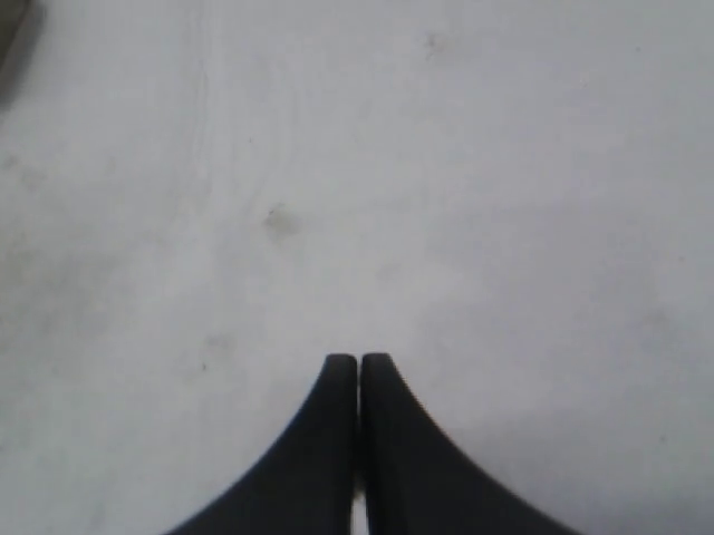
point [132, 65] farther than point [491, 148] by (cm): 8.3
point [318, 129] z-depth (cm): 29.9
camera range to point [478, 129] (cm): 28.4
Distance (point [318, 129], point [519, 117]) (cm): 10.6
